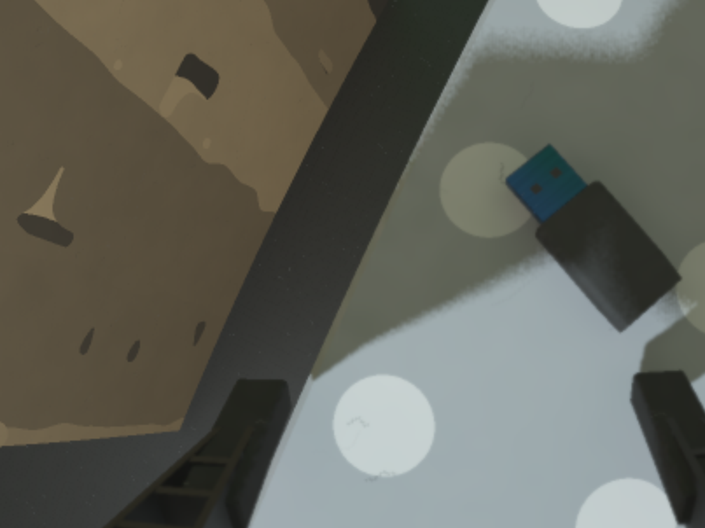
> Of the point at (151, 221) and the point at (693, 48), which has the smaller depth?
The point at (693, 48).
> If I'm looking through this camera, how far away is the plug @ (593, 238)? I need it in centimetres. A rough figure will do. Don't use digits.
Thirteen centimetres.
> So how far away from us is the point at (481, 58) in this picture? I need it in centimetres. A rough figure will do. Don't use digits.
Fourteen centimetres.
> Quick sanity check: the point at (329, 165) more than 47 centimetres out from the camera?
Yes.
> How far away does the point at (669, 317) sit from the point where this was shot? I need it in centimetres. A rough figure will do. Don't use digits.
Thirteen centimetres.
